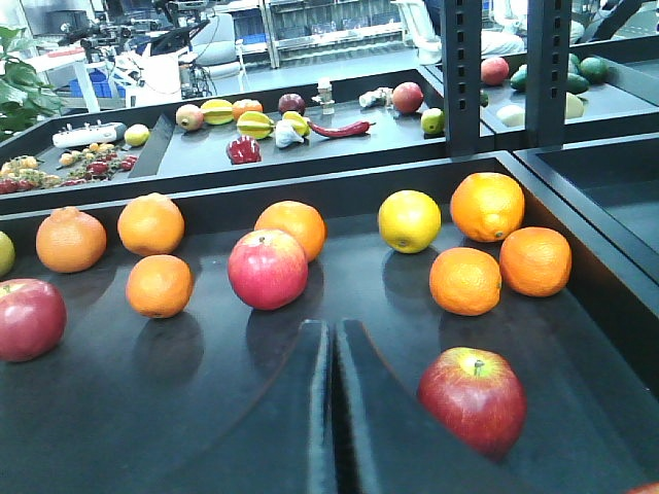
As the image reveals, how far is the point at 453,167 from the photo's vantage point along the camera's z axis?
80.3cm

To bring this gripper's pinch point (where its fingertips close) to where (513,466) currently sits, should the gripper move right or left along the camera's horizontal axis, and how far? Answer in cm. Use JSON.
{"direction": "right", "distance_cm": 13.6}

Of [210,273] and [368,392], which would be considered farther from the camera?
[210,273]

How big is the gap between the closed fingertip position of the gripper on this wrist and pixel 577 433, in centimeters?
36.7

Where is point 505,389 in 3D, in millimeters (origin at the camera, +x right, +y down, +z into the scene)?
(122, 109, 361)

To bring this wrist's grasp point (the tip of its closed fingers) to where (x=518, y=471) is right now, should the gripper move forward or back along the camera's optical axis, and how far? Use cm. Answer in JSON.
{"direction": "forward", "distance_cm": 26.4}

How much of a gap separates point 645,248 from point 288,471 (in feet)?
1.792

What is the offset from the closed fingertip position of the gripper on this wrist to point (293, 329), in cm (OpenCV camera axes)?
(-4.1, 7.9, 45.8)

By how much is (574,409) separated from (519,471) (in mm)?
82

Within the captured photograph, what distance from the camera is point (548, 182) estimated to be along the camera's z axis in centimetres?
69.1

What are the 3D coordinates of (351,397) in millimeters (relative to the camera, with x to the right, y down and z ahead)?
(3, 27, 84)

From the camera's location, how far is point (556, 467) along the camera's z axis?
0.383 meters

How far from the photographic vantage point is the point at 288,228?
26.27 inches

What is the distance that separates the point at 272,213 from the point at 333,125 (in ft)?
2.363

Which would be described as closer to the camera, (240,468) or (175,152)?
(240,468)

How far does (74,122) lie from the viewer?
1597 millimetres

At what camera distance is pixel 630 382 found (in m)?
0.444

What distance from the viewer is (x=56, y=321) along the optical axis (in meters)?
0.591

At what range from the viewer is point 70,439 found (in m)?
0.475

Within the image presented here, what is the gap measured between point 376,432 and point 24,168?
1494mm

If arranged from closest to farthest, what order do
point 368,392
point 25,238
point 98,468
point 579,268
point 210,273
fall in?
point 368,392 < point 98,468 < point 579,268 < point 210,273 < point 25,238

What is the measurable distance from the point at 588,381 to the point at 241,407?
311 mm

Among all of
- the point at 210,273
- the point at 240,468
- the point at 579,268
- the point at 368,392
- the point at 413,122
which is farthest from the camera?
the point at 413,122

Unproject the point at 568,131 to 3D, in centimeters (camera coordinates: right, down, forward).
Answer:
(40.0, -17.3, 86.9)

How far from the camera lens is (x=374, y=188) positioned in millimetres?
819

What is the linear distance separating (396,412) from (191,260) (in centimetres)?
73.2

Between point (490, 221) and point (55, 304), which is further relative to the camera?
point (490, 221)
